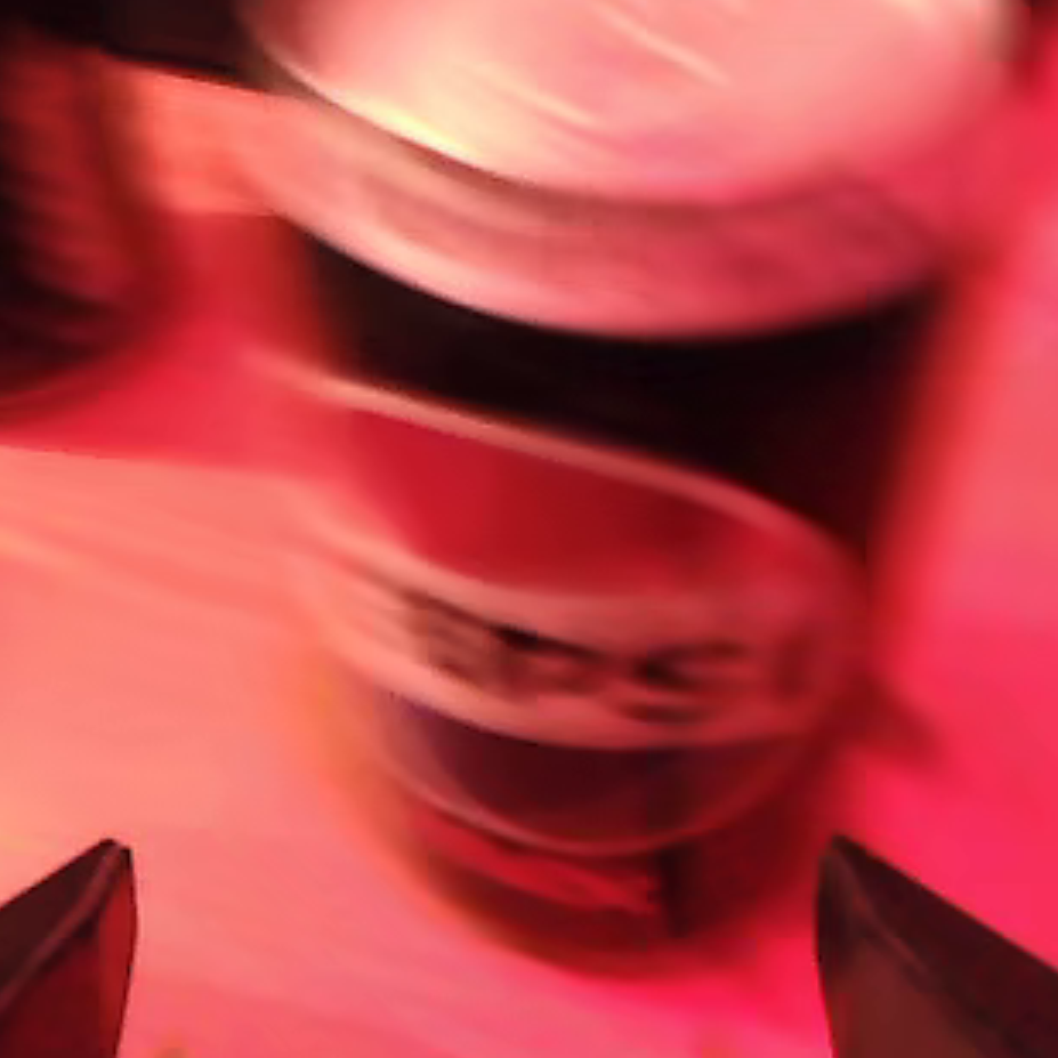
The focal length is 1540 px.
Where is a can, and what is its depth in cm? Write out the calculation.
Pixel: (638, 66)
Edge pixels: (304, 264), (920, 396)
Size in the image = sqrt((920 - 304)**2 + (396 - 264)**2) = 630 px
True size ~ 5.5 cm
Depth = focal length * true size / size in the image = 1540 * 5.5 / 630 = 13.4 cm
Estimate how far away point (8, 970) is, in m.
0.104
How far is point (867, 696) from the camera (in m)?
0.218
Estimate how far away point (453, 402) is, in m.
0.126
